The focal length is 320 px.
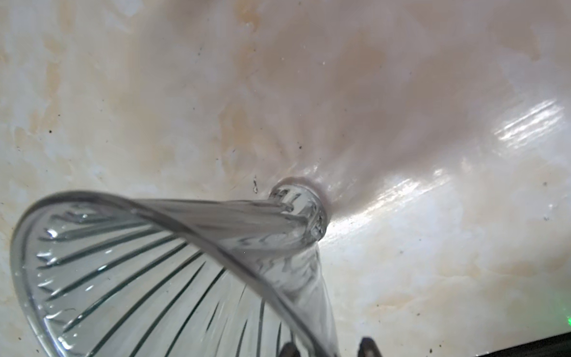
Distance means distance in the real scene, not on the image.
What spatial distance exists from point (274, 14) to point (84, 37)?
0.095m

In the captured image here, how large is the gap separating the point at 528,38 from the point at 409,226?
0.270 feet

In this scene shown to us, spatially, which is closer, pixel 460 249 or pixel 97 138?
pixel 460 249

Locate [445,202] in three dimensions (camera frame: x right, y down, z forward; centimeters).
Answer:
(6.9, 1.0, 13.2)

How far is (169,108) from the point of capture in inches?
6.38

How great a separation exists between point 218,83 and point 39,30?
94 mm

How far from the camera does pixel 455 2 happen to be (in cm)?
10.4

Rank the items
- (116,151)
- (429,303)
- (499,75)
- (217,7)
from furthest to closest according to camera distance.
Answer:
(116,151)
(429,303)
(217,7)
(499,75)

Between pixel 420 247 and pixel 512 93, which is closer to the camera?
pixel 512 93

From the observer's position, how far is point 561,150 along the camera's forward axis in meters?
0.108

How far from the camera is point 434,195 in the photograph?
0.435ft

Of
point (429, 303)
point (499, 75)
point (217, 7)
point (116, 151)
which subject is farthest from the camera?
point (116, 151)

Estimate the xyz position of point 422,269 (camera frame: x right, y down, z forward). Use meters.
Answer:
(0.066, 0.041, 0.149)

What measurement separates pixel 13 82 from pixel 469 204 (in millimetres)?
235

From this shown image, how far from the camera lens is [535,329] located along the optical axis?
0.460 feet

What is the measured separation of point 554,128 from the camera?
4.20 inches

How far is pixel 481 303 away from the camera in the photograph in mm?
145

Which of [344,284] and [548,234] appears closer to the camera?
[548,234]

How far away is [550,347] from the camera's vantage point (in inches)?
5.51

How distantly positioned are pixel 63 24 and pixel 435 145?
175 mm

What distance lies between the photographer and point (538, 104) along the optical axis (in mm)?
106

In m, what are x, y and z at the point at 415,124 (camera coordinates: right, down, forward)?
(0.053, -0.020, 0.124)

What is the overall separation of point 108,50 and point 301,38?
9.3 cm
